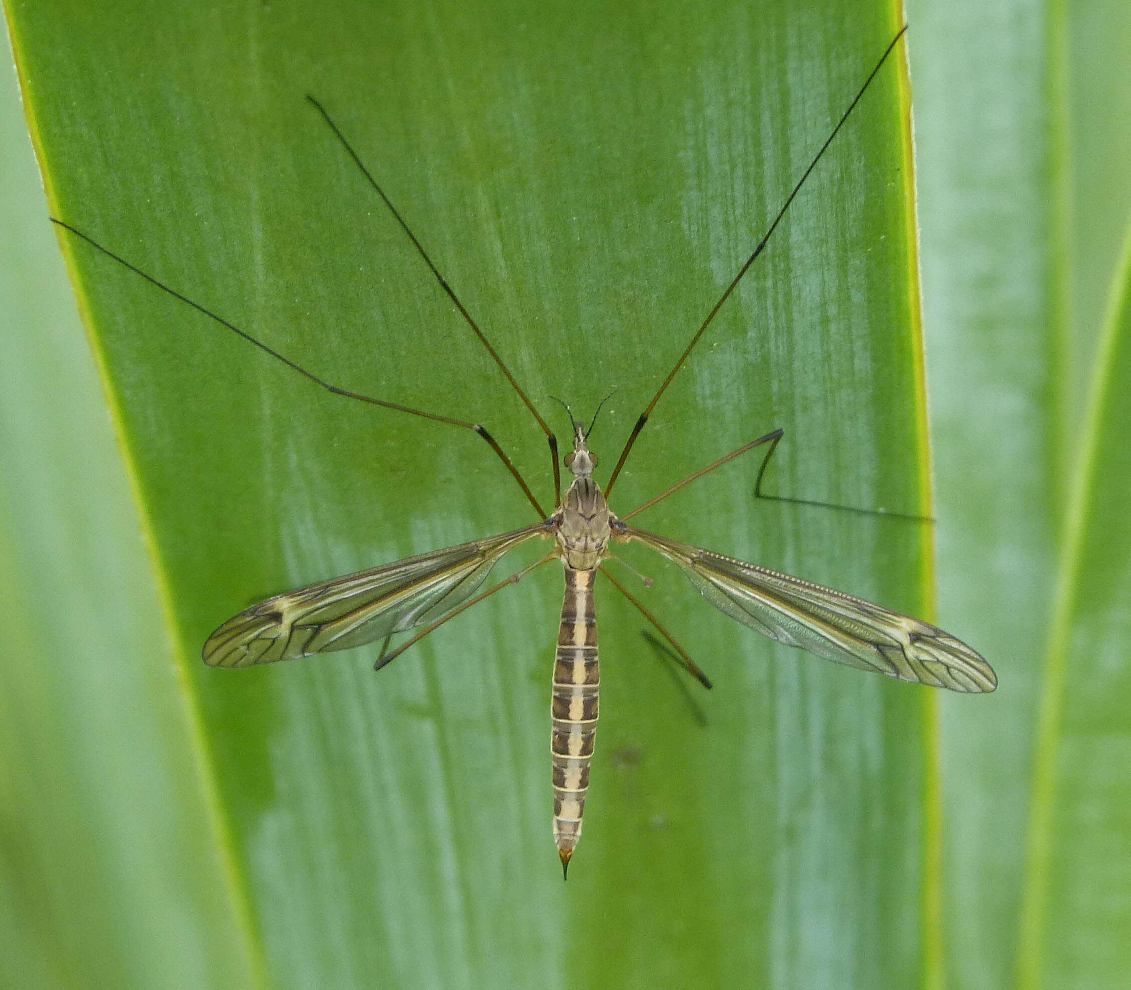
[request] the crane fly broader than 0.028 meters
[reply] Yes.
